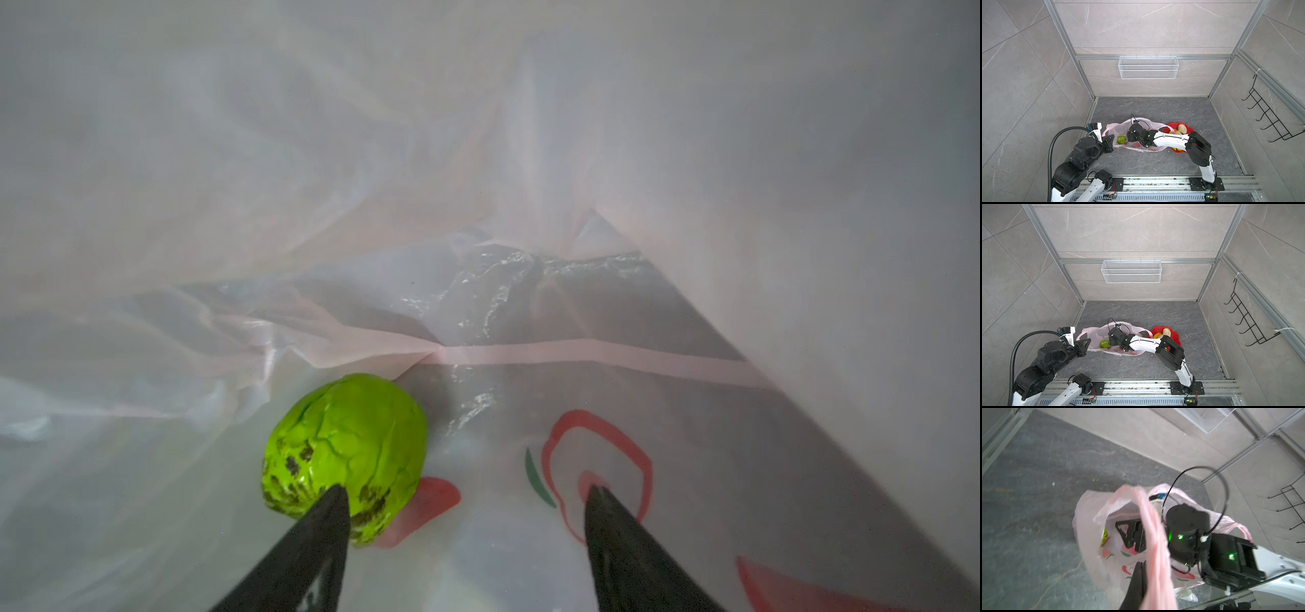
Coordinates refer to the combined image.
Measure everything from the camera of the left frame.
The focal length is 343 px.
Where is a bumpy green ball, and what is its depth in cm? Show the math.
Position in the image: (345, 450)
Edges: (278, 424), (418, 482)
Apparent span = sqrt((418 - 278)^2 + (482 - 424)^2) = 152 px
Physical span: about 6.9 cm
Depth = focal length * physical span / apparent span = 343 * 6.9 / 152 = 15.6 cm
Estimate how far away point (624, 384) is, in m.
0.163
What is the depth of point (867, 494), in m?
0.125
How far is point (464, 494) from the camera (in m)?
0.179
